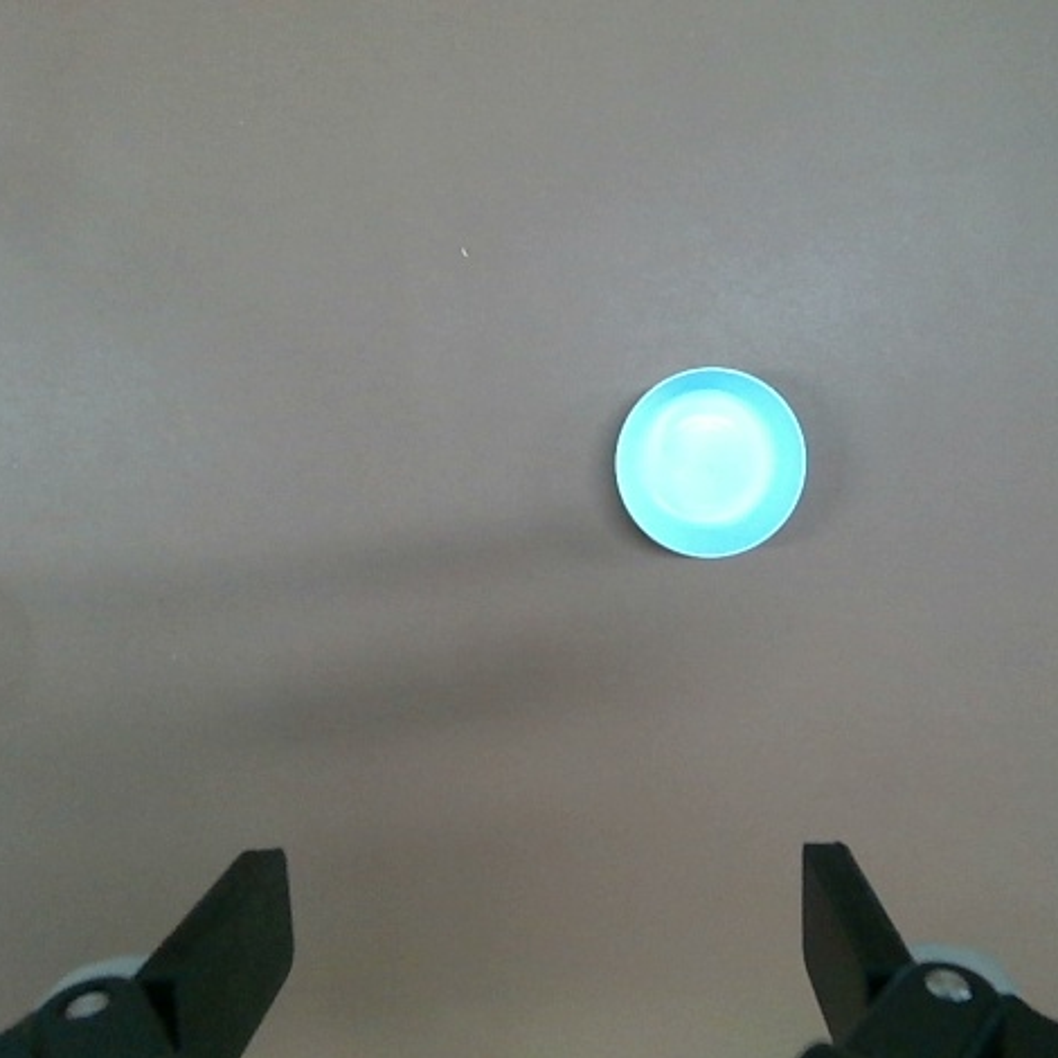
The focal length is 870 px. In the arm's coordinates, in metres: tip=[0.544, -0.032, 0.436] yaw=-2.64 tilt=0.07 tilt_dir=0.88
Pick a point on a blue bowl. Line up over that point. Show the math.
Blue bowl: at (710, 467)
Where the gripper would land: (624, 539)
Offset right in the picture ≈ 0.058 m
Offset up in the picture ≈ 0.049 m
Picture right, in the arm's axes = (cos(yaw), sin(yaw)) = (cos(-2.64), sin(-2.64)) = (-0.877, -0.481)
Picture up, in the arm's axes = (-sin(yaw), cos(yaw)) = (0.481, -0.877)
Move = offset right * picture right + offset up * picture up = 0.058 * (-0.877, -0.481) + 0.049 * (0.481, -0.877) = (-0.027, -0.071) m
Target = tip + move = (0.544, -0.032) + (-0.027, -0.071) = (0.517, -0.103) m
Length of the move = sqrt((-0.027)^2 + (-0.071)^2) = 0.076 m
Lined up before the move (within 0.02 m)? 0.076 >= 0.02, so no
